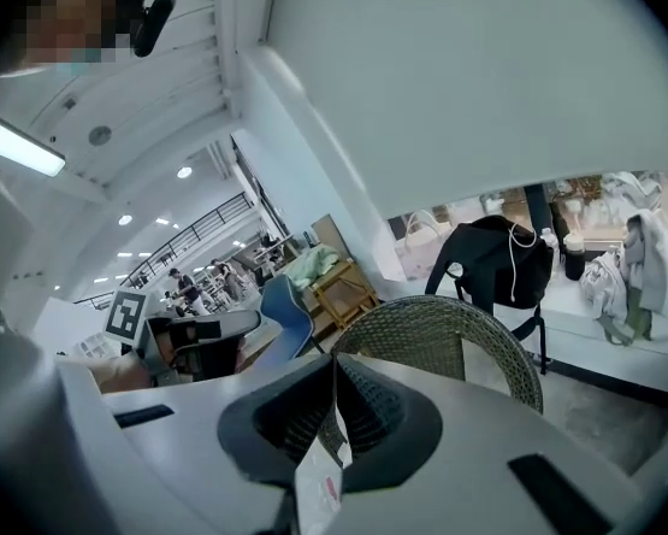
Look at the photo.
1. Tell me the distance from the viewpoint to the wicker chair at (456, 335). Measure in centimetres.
roughly 38 centimeters
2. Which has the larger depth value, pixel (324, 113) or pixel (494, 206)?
pixel (324, 113)
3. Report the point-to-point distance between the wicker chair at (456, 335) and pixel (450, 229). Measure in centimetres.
roughly 62 centimeters
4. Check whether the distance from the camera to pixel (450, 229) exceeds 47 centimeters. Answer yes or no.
yes
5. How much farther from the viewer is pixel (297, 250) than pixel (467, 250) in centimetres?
roughly 194 centimeters
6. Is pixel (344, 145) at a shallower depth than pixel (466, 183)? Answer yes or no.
no
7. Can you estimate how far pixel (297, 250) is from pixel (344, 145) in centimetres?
roughly 157 centimeters
